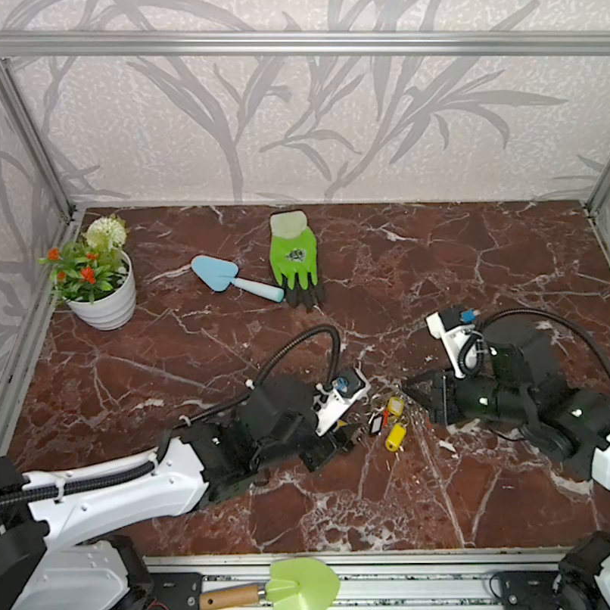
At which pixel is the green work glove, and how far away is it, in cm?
(294, 249), 113.5 cm
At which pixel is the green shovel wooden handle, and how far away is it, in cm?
(297, 589), 75.2 cm
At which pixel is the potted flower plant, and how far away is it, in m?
(92, 275), 0.918 m
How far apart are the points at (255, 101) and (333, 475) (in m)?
0.686
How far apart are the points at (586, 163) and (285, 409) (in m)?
0.931
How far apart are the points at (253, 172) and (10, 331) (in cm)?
57.5
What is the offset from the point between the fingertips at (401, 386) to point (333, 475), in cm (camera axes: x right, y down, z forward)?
-9.2, 15.7, 7.8
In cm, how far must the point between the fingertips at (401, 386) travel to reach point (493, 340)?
19.8
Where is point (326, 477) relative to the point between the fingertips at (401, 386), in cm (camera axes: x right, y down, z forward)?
-10.3, 16.0, 7.7
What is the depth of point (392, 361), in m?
0.991
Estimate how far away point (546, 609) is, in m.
0.741
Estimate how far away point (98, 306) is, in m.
0.948
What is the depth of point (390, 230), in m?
1.188
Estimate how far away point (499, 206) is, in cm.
123.5
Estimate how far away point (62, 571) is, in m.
0.544
